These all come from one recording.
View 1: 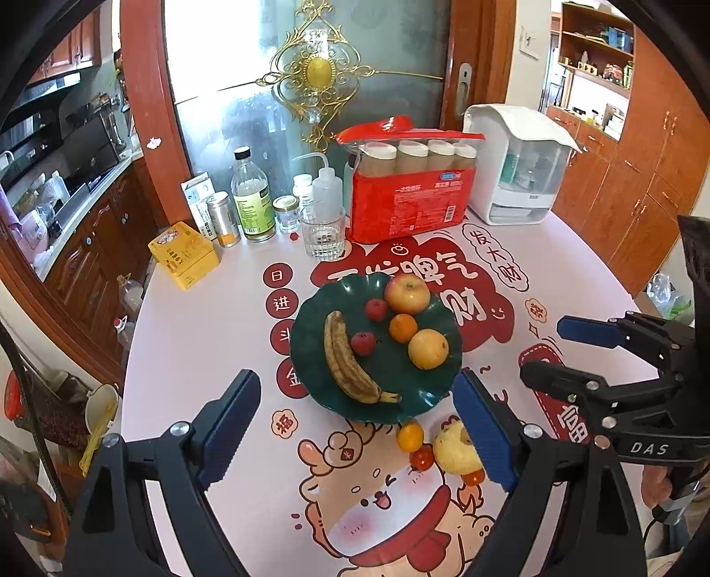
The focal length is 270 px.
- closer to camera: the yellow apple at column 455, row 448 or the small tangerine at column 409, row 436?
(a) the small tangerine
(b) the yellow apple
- (b)
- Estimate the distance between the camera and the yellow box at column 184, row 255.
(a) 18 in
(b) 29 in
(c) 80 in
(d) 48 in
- (a)
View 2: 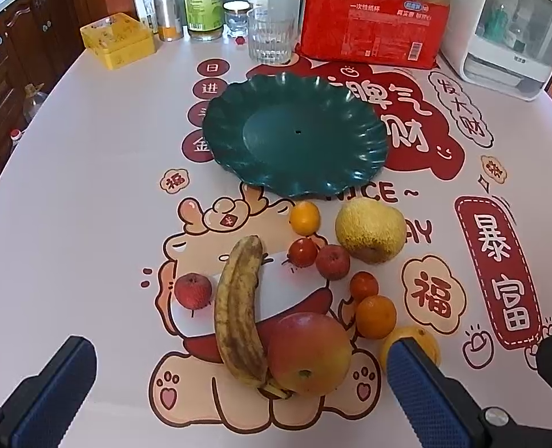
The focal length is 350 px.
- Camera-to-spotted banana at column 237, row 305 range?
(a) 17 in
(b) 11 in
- (b)
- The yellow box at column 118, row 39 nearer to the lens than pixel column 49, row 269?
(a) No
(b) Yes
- (a)
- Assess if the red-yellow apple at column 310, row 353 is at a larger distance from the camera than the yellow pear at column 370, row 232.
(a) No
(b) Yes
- (a)
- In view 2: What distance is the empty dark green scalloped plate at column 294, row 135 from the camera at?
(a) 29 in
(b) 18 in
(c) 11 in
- (b)
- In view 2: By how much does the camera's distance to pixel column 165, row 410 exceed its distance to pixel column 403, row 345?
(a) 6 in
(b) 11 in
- (a)
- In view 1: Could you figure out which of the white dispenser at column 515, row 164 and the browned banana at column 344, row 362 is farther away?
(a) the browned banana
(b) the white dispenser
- (b)
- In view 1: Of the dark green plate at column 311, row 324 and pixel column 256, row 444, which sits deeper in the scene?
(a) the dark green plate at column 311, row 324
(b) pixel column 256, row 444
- (a)
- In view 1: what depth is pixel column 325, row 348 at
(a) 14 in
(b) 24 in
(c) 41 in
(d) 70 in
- (a)
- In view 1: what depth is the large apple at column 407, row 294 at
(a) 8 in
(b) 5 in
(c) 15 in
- (c)
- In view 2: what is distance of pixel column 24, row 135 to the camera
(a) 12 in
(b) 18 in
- (b)
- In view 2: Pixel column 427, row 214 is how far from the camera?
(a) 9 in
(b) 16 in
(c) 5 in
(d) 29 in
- (b)
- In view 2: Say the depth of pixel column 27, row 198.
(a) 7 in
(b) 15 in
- (b)
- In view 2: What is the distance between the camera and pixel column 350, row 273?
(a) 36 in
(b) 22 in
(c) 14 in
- (c)
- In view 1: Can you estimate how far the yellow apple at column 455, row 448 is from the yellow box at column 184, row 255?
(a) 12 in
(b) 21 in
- (b)
